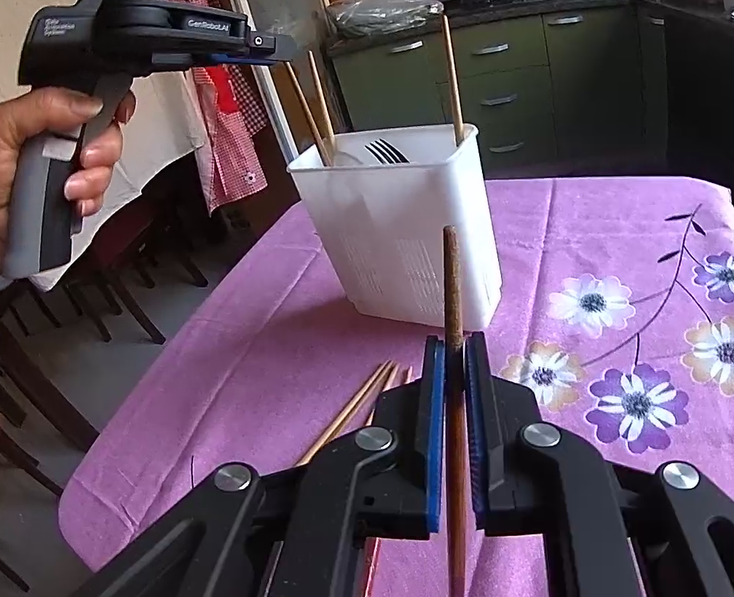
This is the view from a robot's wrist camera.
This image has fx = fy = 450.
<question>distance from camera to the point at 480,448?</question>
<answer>80 millimetres.</answer>
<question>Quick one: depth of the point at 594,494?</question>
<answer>It's roughly 61 millimetres from the lens.</answer>
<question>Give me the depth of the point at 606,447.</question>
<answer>The point at 606,447 sits about 247 millimetres away.</answer>
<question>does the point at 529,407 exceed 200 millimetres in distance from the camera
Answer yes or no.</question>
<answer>No</answer>
